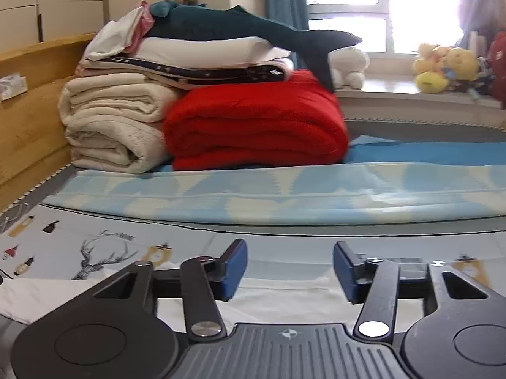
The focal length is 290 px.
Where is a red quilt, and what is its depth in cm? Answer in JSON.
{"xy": [283, 123], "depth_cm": 77.0}
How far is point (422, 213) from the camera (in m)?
0.578
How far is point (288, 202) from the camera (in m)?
0.682
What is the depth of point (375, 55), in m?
1.812
